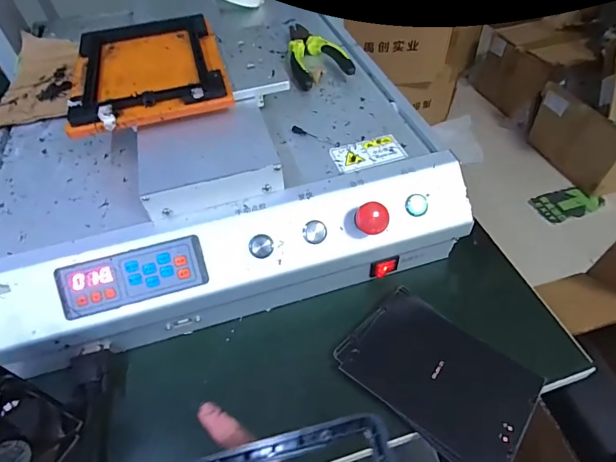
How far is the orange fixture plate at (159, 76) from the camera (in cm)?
42.1
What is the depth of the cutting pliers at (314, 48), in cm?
50.9
